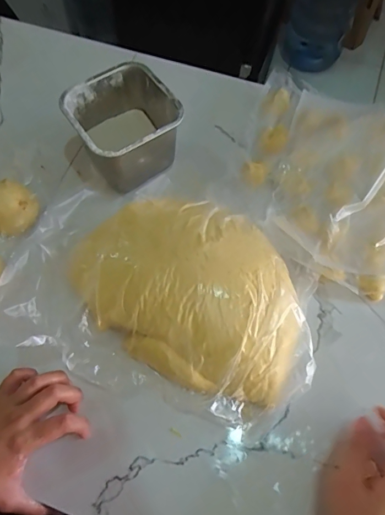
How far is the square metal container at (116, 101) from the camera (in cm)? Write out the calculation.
Edge pixels: (100, 73), (160, 172)
True size ≈ 14.6 cm
Size in the image = √((160 − 100)² + (172 − 73)²) = 116 px
Focal length ≈ 380 px
Depth = focal length × true size / size in the image = 380 × 14.6 / 116 = 47.8 cm
